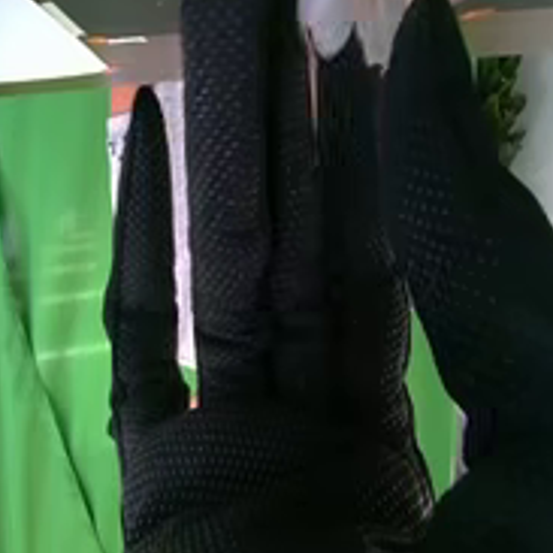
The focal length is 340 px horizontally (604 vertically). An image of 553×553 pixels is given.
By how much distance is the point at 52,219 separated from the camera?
1073mm

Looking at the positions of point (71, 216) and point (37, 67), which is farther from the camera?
point (71, 216)

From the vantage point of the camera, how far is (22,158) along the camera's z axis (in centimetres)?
104.5

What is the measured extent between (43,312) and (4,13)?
1.14 metres

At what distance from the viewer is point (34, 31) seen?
7.10 inches

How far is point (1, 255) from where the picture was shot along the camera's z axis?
1.05 m

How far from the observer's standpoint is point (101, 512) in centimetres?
128.2

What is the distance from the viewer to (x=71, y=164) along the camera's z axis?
3.501 ft

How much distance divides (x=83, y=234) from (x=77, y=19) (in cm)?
106.6

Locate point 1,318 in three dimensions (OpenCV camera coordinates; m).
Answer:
(-0.895, 0.078, 1.062)

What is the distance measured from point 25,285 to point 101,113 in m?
0.41

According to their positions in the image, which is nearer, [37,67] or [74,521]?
[37,67]

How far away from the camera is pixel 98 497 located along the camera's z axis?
1269 mm

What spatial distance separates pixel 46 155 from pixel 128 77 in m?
0.97

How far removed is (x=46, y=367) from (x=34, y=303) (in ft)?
0.42

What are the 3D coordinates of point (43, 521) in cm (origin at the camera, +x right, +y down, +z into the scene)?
(-86.4, 51.1, 122.9)

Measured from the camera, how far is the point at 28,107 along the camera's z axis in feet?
3.38

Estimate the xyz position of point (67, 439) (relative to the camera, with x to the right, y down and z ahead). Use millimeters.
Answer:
(-756, 333, 1203)

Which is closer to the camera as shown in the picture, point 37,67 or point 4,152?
point 37,67

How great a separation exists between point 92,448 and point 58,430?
4.65 inches

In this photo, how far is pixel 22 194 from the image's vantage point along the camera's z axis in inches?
41.47
